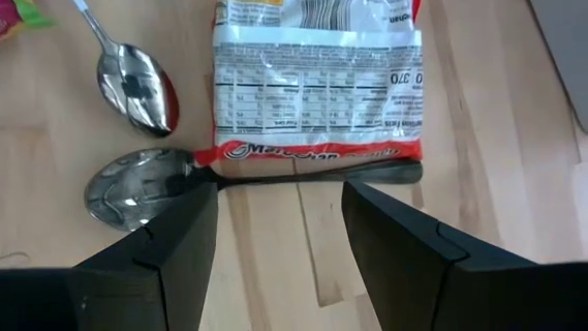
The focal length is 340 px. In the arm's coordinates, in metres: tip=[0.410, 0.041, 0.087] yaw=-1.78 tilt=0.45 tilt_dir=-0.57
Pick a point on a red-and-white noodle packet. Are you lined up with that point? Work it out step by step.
Red-and-white noodle packet: pixel (317, 62)
Spot straight below the gripper: (247, 183)
Offset right in the picture ≈ 0.033 m
Offset up in the picture ≈ 0.066 m
Picture right, in the arm's axes = (cos(yaw), sin(yaw)) = (cos(-1.78), sin(-1.78)) = (-0.208, -0.978)
Picture up, in the arm's axes = (-sin(yaw), cos(yaw)) = (0.978, -0.208)
Move = offset right × picture right + offset up × picture up = 0.033 × (-0.208, -0.978) + 0.066 × (0.978, -0.208) = (0.058, -0.046) m
New position = tip + move = (0.410, 0.041) + (0.058, -0.046) = (0.468, -0.005) m
Length of the move = √(0.058² + (-0.046)²) = 0.074 m
Lined up (within 0.02 m)? 0.074 ≥ 0.02, so no
